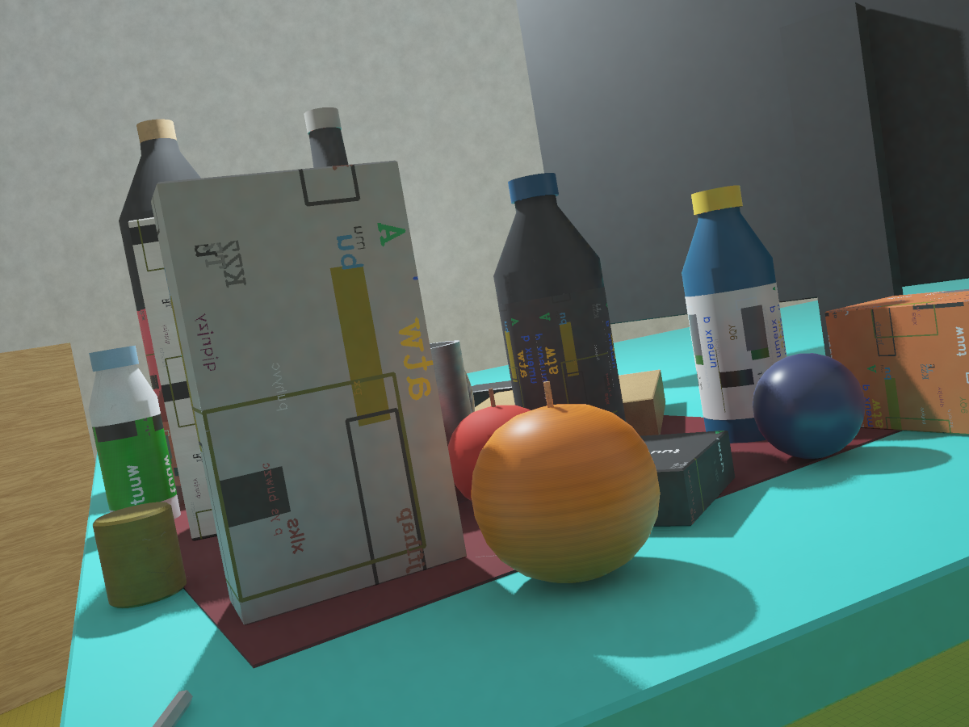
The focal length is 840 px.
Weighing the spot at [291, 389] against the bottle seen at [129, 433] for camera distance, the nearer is the spot at [291, 389].
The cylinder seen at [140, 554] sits 15.5 inches from the camera.
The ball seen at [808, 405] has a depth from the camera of 16.9 inches.
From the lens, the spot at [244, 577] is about 13.5 inches away.
